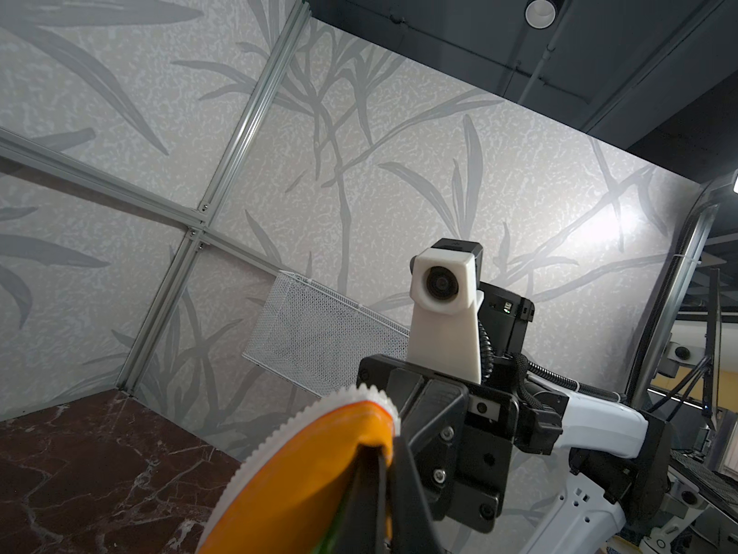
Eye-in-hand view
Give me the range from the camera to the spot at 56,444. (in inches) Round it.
Somewhere near 20 inches.

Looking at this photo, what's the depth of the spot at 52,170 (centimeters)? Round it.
Its depth is about 44 centimeters.

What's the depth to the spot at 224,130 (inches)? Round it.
Estimated at 29 inches.

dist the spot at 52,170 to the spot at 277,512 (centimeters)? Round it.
It's about 57 centimeters.

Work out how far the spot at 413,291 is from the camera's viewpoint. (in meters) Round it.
It's about 0.18 meters away.

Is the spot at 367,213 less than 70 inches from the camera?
yes

